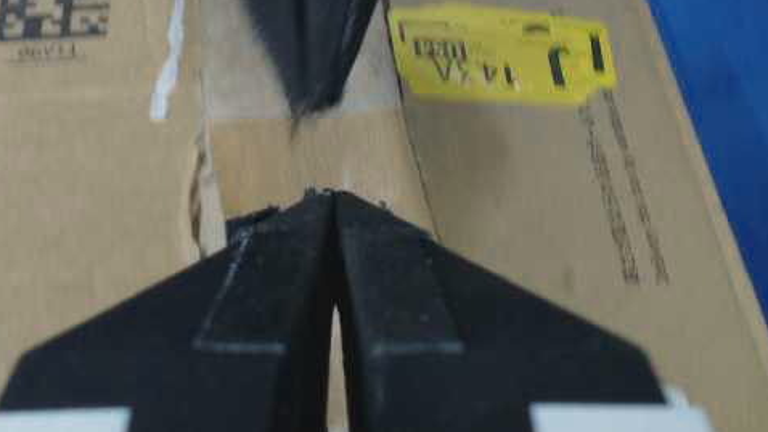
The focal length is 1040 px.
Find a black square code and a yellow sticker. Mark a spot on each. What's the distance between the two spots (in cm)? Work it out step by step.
Black square code: at (50, 0), depth ≈ 28.8 cm
Yellow sticker: at (458, 50), depth ≈ 27.7 cm
Difference in the image plane ≈ 11.3 cm
Depth difference = 28.8 − 27.7 = 1.1 cm
Distance = √(difference in the image plane² + depth difference²) = √(11.3² + 1.1²) = 11.4 cm
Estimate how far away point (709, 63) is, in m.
0.43
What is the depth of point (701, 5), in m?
0.45
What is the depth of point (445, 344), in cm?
10.0
